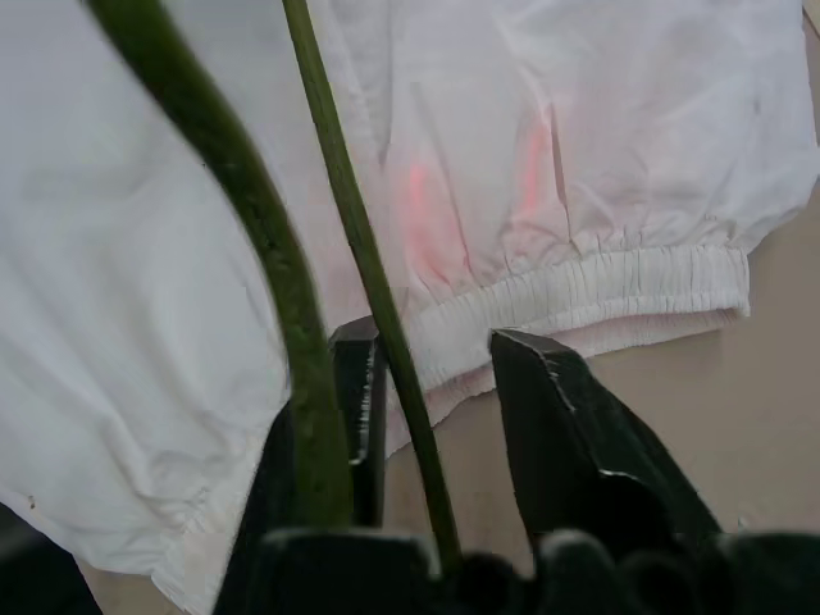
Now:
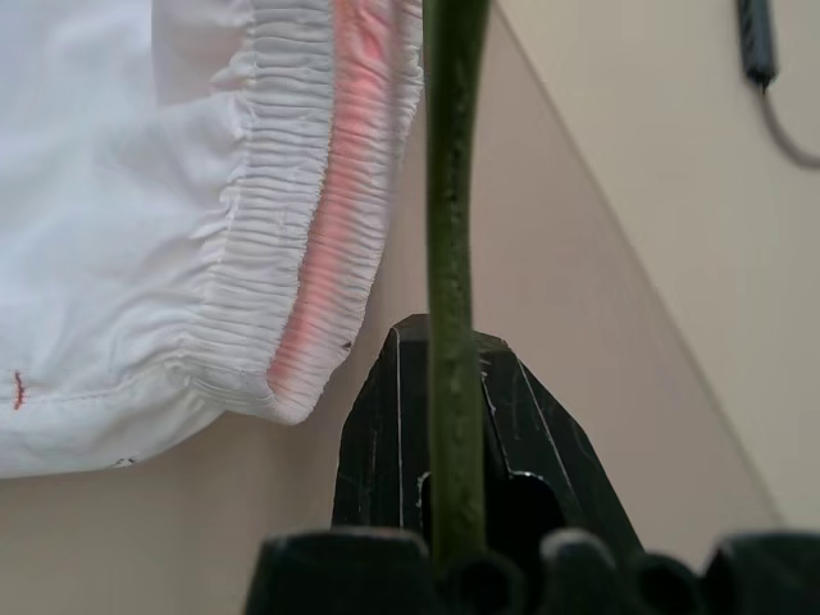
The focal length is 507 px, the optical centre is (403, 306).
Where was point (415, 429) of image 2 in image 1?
on the gripper
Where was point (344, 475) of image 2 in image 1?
on the gripper
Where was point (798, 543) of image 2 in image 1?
on the gripper
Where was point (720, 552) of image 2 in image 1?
on the gripper
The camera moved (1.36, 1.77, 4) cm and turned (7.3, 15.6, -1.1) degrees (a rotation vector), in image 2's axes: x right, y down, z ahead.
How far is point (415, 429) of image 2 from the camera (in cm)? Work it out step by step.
In image 1: it moves with the camera, so can't triangulate
Estimated depth ≈ 6.4 cm
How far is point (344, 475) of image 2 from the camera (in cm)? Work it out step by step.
In image 1: it moves with the camera, so can't triangulate
Estimated depth ≈ 6.1 cm
